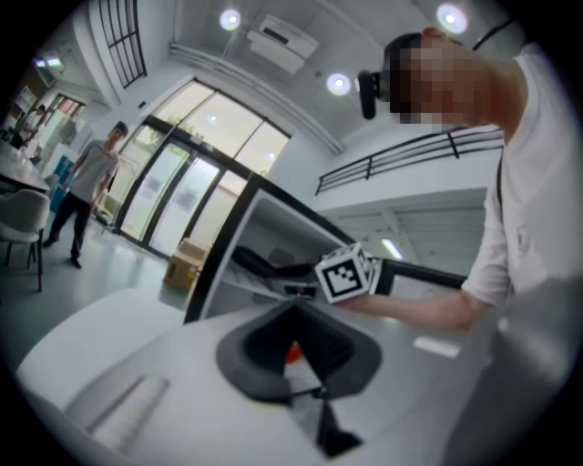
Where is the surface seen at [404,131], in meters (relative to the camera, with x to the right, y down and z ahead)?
(2.245, -2.052, 1.919)

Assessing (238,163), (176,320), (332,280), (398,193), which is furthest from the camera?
(238,163)

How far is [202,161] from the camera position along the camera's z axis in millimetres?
2583

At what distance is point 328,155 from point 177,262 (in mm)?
4610

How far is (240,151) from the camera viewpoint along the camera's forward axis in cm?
293.0

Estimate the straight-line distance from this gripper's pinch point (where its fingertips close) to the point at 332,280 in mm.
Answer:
112

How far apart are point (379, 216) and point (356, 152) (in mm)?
1742

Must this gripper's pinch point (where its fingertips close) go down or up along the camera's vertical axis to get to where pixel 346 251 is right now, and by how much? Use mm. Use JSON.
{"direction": "up", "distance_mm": 23}

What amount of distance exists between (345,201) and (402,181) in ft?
3.26

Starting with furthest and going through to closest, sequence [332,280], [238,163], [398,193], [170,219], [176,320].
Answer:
[238,163] → [170,219] → [398,193] → [176,320] → [332,280]

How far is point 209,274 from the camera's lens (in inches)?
6.94

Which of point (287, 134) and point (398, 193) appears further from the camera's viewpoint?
point (287, 134)

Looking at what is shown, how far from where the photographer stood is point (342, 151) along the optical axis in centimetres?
356.7

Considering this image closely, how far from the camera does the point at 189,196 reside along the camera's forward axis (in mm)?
2500

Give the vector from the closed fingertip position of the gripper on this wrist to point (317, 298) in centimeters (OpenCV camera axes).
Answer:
(3.8, 6.5, 12.4)

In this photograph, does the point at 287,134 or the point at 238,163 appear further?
the point at 287,134

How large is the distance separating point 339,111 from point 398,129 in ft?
6.21

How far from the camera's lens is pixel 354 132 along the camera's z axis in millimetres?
3087

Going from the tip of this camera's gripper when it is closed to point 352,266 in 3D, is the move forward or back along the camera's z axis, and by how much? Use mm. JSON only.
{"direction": "forward", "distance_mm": 86}

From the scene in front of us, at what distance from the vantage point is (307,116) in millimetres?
2995

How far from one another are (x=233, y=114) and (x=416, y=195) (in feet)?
14.05

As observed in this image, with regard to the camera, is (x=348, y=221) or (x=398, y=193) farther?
(x=348, y=221)

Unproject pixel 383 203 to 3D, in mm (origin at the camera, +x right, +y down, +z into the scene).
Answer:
(1317, -429, 1741)

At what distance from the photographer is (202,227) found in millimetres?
2661

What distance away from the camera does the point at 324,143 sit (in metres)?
3.61

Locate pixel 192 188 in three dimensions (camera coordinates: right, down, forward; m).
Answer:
(-2.172, -0.967, 2.532)

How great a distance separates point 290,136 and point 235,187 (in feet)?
7.45
